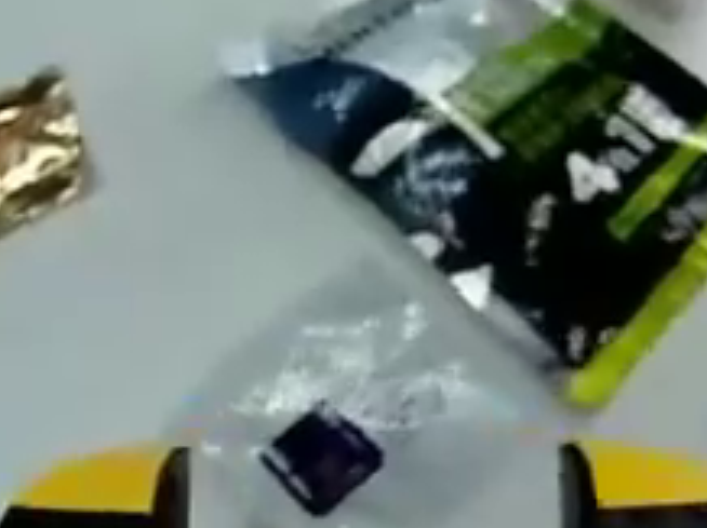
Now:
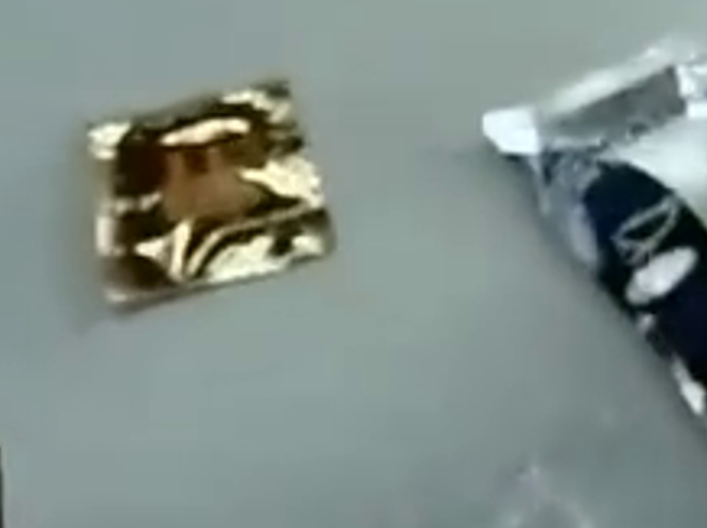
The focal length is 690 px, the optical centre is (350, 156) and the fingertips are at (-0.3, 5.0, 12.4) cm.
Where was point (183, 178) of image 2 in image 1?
out of view
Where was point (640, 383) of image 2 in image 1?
[376, 243]
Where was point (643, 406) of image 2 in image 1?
[381, 261]
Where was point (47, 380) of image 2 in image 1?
out of view
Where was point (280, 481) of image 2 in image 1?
[64, 377]
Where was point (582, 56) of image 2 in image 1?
out of view
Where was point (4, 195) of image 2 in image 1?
out of view
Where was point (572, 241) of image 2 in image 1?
[302, 136]
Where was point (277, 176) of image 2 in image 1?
[51, 137]
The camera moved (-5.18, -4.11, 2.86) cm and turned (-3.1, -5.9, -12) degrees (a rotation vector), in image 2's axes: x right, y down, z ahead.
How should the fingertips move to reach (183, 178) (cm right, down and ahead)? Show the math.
Same point in image 1: out of view, so can't triangulate
Depth ≈ 19.2 cm
Right of the camera ≈ -4.8 cm
Down from the camera ≈ 0.6 cm
Offset = (right, down, depth) - fingertips = (-4.8, 0.6, 19.2) - (-0.3, 5.0, 12.4) = (-4.5, -4.4, 6.8) cm
Between the fingers? no
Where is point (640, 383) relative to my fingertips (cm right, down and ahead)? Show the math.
Same point in image 1: (376, 243)
Lens distortion: too large to triangulate
Depth ≈ 15.7 cm
Right of the camera ≈ 7.3 cm
Down from the camera ≈ 5.8 cm
Offset = (right, down, depth) - fingertips = (7.3, 5.8, 15.7) - (-0.3, 5.0, 12.4) = (7.6, 0.8, 3.3) cm
Between the fingers? no
